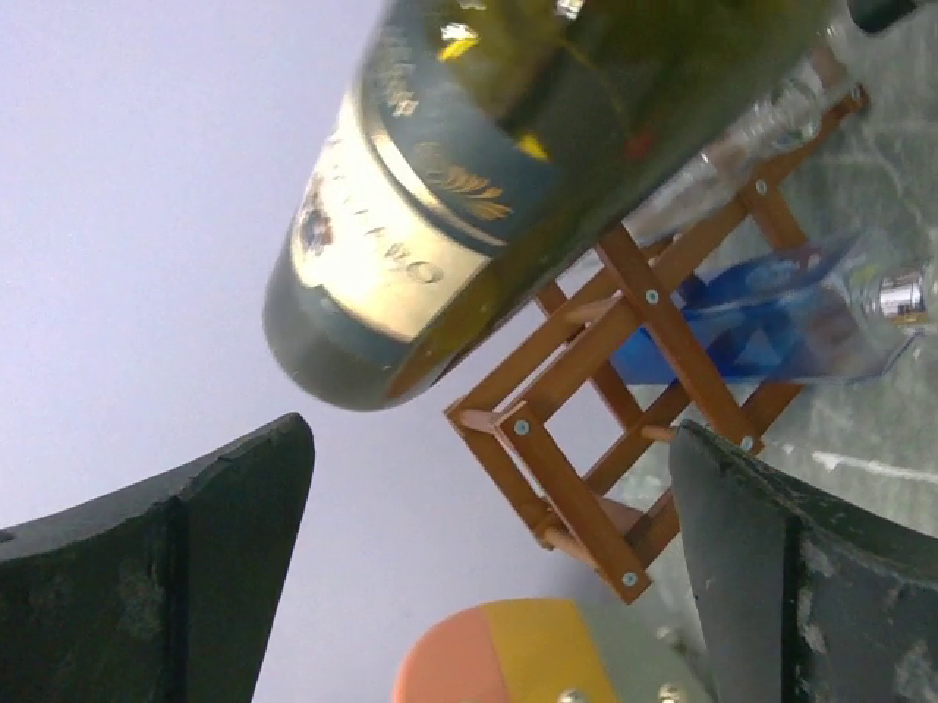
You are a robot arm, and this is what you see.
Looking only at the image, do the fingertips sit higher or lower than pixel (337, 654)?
higher

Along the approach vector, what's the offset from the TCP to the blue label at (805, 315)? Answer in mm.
138 millimeters

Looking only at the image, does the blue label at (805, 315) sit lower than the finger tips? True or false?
false

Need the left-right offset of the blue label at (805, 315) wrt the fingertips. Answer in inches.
right by 6.0 inches

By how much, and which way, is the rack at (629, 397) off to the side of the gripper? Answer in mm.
right by 90 millimeters

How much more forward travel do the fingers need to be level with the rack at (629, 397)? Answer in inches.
7.8 inches

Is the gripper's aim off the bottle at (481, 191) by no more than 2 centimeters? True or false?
false

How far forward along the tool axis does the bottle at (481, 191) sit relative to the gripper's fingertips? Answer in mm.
30 millimeters

